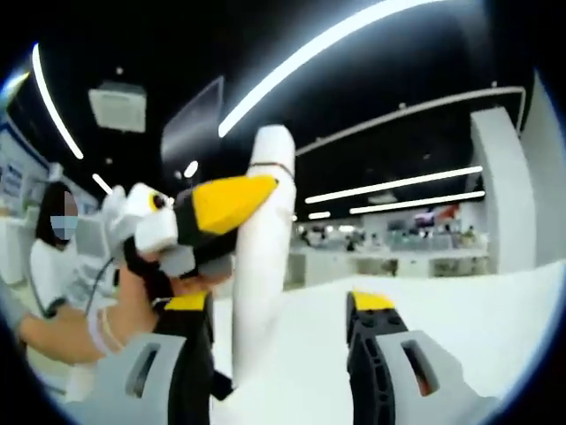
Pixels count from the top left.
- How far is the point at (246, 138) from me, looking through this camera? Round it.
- About 3.4 meters.
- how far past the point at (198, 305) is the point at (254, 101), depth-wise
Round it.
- About 1.9 meters.
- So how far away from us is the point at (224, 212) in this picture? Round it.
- About 0.1 meters.
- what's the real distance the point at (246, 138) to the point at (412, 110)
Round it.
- About 3.0 meters.
